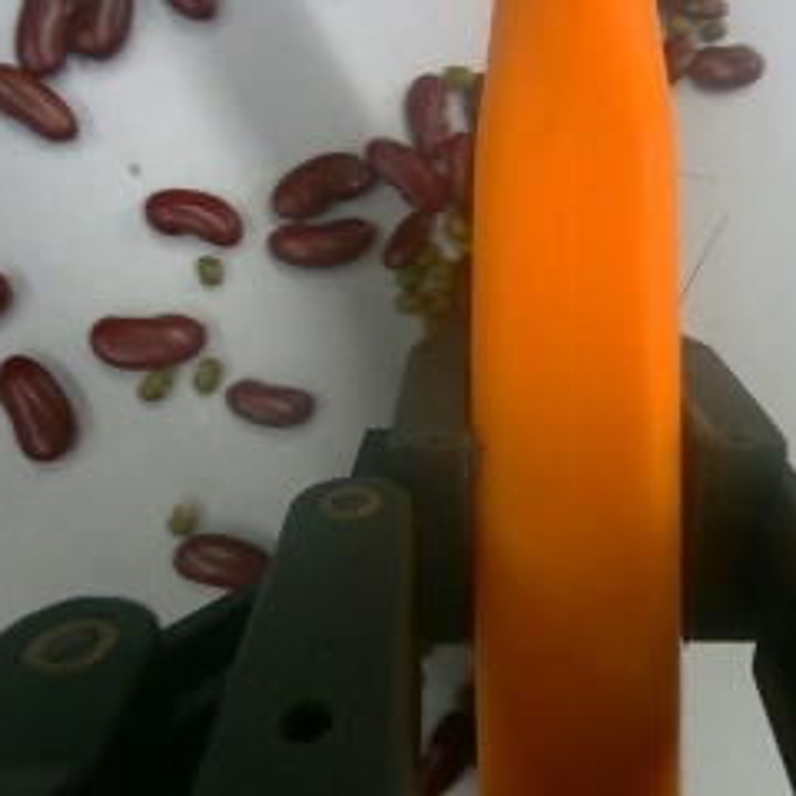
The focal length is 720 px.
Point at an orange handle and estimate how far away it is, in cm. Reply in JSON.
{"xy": [575, 346], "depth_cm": 6.2}
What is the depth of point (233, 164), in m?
0.121
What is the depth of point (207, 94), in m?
0.120
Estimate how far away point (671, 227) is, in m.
0.064
